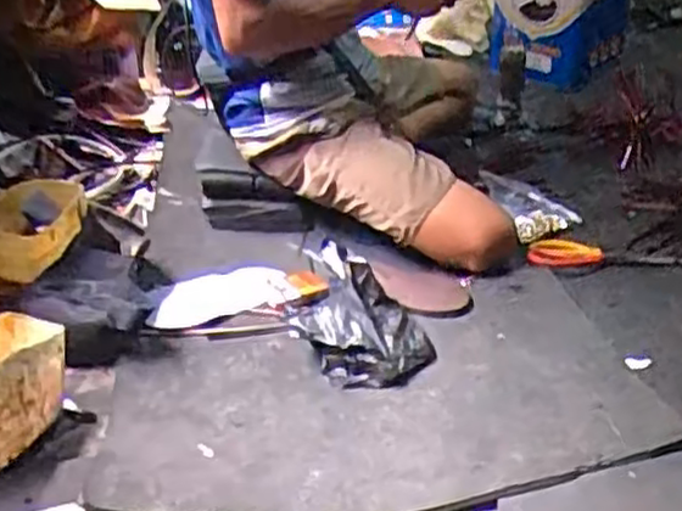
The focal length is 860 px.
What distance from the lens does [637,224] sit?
1.301 metres

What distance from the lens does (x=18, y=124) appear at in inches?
64.89

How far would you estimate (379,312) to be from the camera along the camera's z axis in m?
1.092

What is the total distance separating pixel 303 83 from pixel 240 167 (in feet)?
0.617

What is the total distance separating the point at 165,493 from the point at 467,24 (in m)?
1.440

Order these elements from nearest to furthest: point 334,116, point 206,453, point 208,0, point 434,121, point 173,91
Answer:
1. point 206,453
2. point 208,0
3. point 334,116
4. point 434,121
5. point 173,91

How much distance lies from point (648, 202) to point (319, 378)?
2.088 ft

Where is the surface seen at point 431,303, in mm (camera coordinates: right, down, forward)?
(123, 65, 1161)

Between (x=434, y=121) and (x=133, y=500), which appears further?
(x=434, y=121)

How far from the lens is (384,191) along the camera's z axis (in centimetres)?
125.1

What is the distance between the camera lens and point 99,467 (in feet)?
2.795

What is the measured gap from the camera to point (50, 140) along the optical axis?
148.0cm

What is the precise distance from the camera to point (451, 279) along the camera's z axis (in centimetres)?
124.4

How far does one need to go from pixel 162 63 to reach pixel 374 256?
28.37 inches

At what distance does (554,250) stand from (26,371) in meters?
0.745

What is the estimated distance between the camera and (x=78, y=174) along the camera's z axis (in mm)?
1470

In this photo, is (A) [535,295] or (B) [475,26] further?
(B) [475,26]

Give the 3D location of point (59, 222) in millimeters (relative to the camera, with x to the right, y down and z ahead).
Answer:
(-409, -49, 1257)

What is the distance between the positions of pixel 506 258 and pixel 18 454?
0.700 m

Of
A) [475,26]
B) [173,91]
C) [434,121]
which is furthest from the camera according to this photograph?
[475,26]

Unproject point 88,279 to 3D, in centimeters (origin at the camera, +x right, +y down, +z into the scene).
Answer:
(-33.9, 3.2, 116.2)

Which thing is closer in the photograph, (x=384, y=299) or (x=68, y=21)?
(x=384, y=299)

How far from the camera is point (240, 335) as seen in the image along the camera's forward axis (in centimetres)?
112.1
